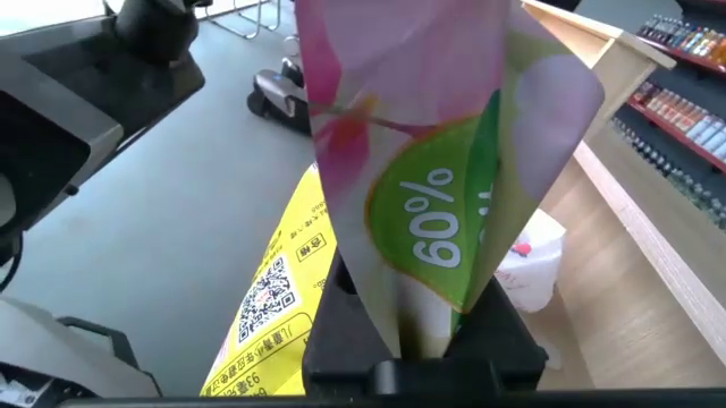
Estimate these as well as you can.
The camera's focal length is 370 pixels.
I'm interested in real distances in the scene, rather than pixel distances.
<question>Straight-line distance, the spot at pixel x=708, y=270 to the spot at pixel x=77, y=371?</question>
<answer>1143 millimetres.</answer>
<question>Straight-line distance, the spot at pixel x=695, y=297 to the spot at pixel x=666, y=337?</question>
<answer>239 millimetres.</answer>
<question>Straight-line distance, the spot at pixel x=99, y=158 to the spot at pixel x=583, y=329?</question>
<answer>765 millimetres.</answer>
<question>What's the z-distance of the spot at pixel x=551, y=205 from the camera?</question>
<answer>877 millimetres.</answer>
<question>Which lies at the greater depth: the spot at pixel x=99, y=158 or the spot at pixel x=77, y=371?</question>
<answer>The spot at pixel x=77, y=371.</answer>
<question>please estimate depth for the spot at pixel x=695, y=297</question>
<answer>323 millimetres.</answer>
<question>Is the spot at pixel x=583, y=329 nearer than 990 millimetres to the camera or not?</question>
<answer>Yes.</answer>
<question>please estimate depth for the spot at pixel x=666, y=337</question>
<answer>502 millimetres.</answer>
